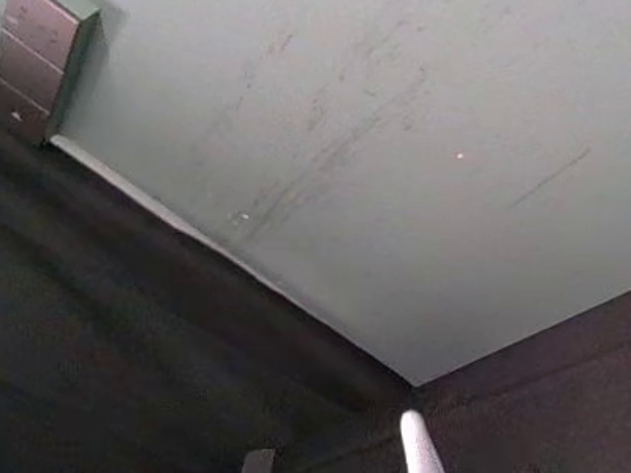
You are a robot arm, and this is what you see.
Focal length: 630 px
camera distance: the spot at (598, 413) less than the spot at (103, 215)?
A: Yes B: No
A: Yes
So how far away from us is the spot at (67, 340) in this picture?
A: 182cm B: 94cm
B: 94cm
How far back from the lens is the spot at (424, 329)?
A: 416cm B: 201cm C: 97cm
C: 97cm
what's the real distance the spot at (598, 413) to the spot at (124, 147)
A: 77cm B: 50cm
A: 77cm
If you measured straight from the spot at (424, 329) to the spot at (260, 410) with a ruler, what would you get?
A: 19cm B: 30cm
B: 30cm
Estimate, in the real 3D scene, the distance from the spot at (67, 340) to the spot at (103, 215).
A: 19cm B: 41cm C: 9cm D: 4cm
A: 19cm
